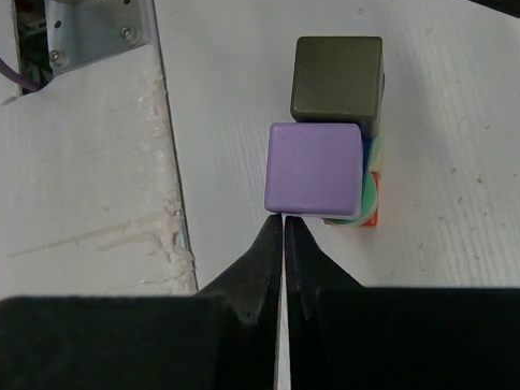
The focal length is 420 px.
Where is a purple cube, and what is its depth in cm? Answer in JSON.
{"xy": [314, 157], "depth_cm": 13.5}
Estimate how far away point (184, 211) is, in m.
0.28
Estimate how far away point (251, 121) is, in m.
0.28
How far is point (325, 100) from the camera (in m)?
0.14
